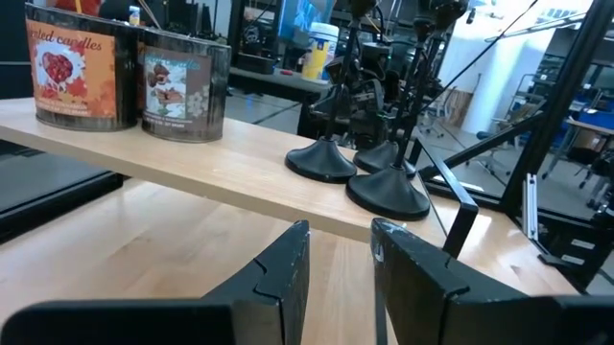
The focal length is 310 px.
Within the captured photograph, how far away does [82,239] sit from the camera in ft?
1.135

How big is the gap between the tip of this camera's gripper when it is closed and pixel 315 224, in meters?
0.099

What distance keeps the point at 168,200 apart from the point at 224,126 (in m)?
0.177

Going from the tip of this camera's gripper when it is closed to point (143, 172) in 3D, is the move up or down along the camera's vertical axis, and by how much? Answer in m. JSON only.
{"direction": "up", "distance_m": 0.022}

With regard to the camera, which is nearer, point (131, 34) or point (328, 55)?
point (131, 34)

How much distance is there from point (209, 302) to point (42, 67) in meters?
0.292

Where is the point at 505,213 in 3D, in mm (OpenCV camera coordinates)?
(461, 88, 727)

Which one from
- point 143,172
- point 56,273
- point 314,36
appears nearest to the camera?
point 143,172

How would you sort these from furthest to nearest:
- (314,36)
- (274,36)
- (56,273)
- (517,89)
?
(517,89), (314,36), (274,36), (56,273)

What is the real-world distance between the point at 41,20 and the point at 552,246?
3.124ft

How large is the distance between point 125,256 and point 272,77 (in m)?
0.905

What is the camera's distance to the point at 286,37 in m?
1.090

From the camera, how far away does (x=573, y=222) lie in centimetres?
70.5

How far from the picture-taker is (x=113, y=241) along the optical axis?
354 millimetres

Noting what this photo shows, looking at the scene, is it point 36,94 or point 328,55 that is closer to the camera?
point 36,94

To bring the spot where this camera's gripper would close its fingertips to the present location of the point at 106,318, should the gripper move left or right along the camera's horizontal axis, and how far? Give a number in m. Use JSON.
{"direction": "left", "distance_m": 0.034}

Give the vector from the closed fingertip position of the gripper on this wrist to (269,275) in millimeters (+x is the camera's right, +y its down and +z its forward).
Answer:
(-19, 2, -43)

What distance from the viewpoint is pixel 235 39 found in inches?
43.44

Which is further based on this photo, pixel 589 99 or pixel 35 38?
pixel 589 99

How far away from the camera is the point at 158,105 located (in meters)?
0.267

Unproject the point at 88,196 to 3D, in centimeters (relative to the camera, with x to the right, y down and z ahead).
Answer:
(-30.2, 2.9, 42.2)

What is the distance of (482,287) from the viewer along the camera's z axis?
0.060 m

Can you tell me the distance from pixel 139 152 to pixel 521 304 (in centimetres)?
25.3

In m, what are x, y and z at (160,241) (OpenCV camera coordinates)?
(-0.179, 0.079, 0.372)

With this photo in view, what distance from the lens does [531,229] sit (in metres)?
0.634

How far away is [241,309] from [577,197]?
187.76 inches

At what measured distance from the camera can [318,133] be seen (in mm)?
1103
